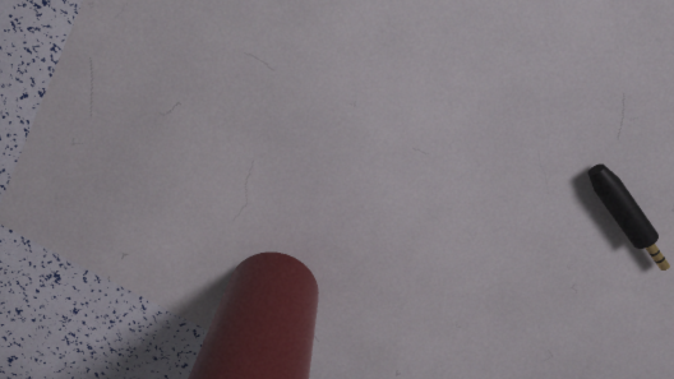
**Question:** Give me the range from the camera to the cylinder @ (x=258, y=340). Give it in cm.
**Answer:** 16.2 cm.

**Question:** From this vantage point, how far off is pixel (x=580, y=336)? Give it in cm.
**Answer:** 22.1 cm.

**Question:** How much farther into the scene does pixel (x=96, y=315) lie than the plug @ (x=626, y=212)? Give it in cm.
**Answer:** 3.2 cm.

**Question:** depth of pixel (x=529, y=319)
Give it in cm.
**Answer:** 21.9 cm.

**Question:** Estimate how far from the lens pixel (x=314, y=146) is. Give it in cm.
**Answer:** 19.7 cm.

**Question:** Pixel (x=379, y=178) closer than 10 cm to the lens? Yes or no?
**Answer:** No.

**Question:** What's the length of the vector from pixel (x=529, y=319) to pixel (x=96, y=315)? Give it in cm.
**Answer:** 16.9 cm.

